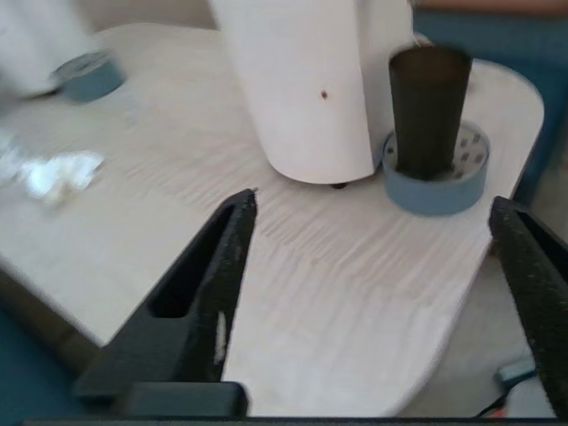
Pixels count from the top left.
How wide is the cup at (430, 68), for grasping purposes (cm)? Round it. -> 7 cm.
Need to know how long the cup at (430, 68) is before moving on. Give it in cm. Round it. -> 14 cm.
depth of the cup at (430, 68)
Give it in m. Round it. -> 0.39 m.
